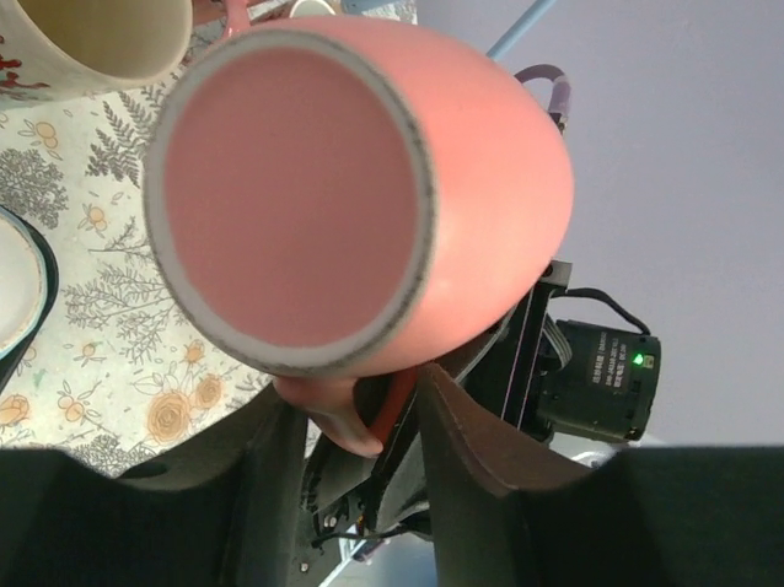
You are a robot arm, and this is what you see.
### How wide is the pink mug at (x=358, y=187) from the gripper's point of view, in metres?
0.078 metres

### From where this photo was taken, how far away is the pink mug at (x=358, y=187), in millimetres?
84 millimetres

